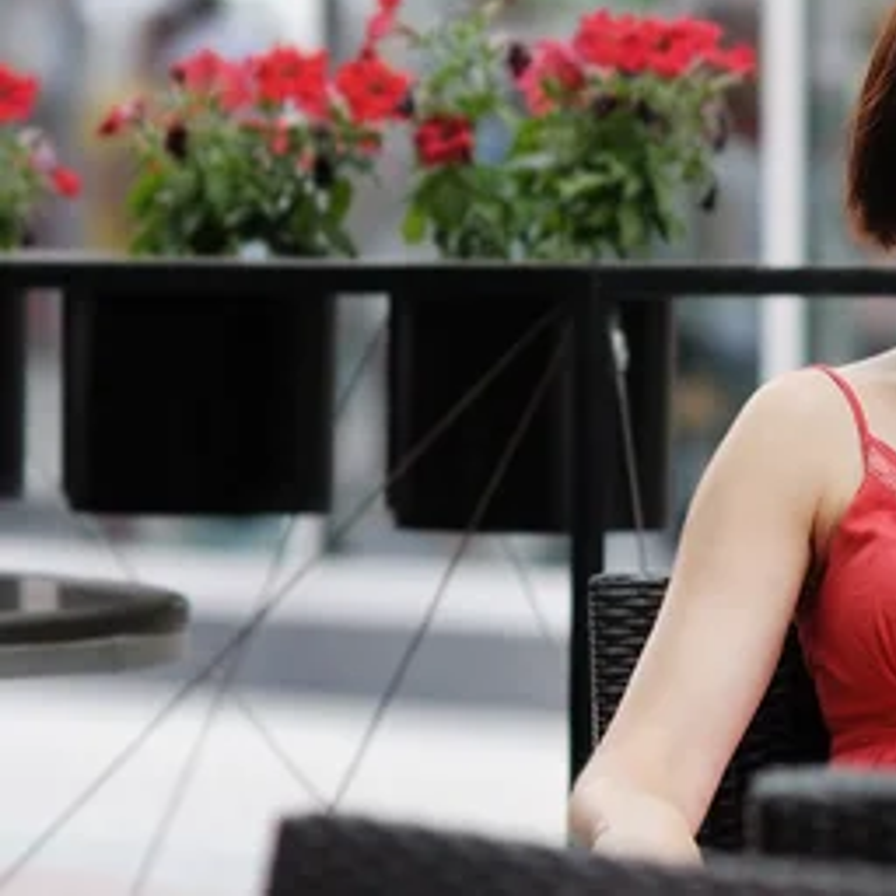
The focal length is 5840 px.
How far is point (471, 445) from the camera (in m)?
6.64
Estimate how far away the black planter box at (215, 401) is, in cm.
677.3
